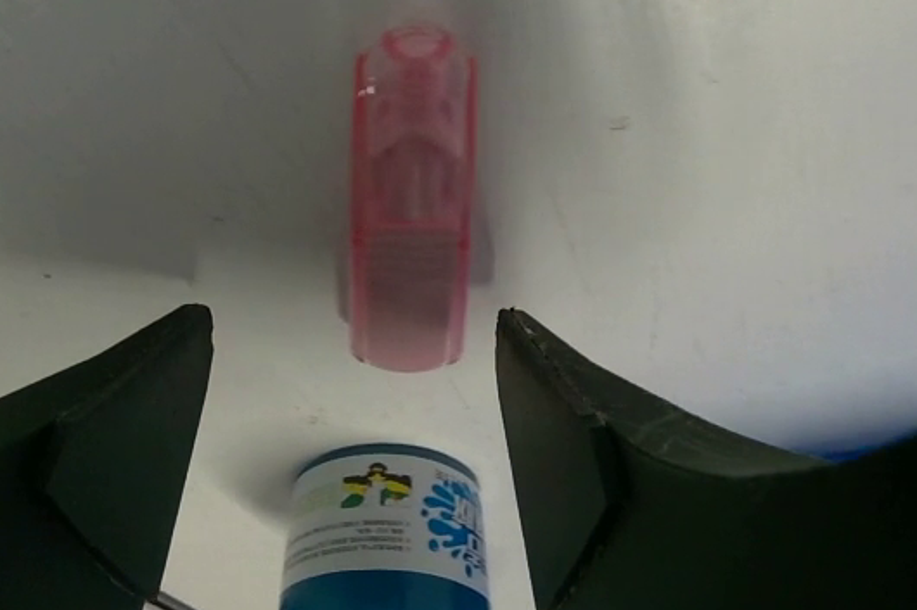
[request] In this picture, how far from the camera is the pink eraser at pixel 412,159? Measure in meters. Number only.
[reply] 0.13
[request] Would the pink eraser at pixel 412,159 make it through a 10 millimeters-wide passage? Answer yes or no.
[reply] No.
